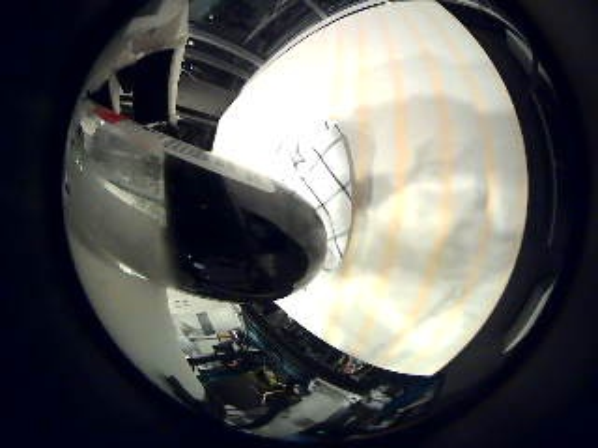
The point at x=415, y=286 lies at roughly 6 inches from the camera.
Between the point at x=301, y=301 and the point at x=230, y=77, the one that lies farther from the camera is the point at x=230, y=77.
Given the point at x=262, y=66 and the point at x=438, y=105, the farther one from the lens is the point at x=262, y=66.
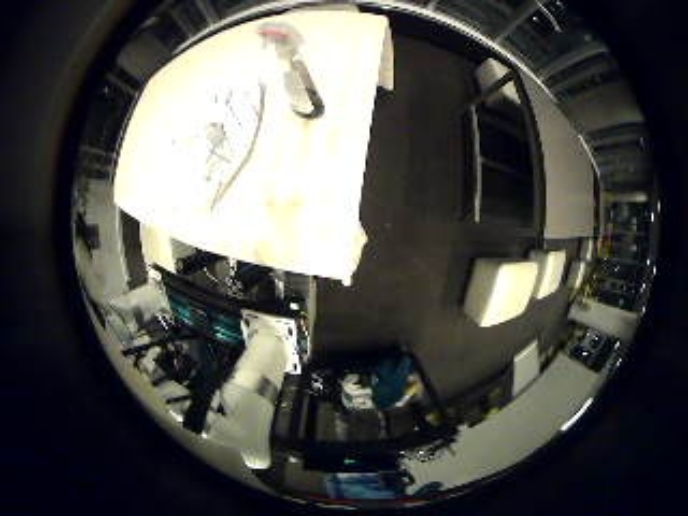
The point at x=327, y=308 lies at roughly 38 inches from the camera.
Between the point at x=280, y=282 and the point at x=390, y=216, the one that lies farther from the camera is the point at x=390, y=216.
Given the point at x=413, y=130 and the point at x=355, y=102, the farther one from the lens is the point at x=413, y=130.
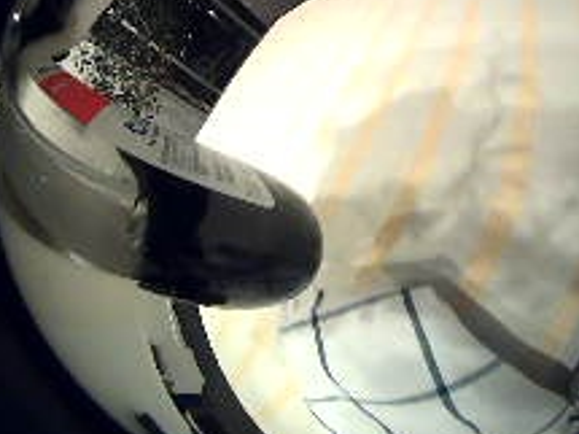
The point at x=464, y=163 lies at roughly 4 inches from the camera.
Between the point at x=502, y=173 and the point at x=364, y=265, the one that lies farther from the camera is the point at x=364, y=265.
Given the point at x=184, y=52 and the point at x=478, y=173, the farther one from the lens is the point at x=184, y=52.
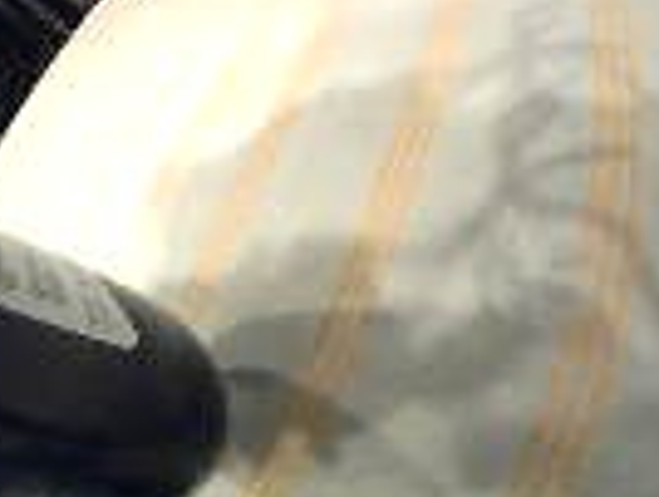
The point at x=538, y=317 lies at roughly 3 inches from the camera.
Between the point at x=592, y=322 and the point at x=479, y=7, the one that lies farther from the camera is the point at x=479, y=7.
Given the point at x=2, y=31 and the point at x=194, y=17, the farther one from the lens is the point at x=2, y=31.
